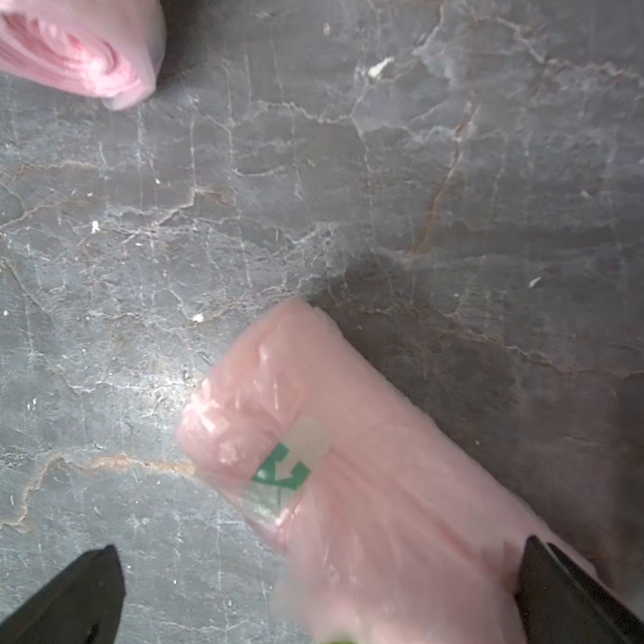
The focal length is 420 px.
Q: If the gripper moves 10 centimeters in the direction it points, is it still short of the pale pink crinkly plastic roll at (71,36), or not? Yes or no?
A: No
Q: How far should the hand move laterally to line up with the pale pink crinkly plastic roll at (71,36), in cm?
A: 6.5 centimeters left
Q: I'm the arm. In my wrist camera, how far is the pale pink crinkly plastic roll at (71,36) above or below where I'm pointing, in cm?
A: 10.7 centimeters up
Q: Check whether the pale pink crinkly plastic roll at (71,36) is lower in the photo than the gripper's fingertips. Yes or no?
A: No
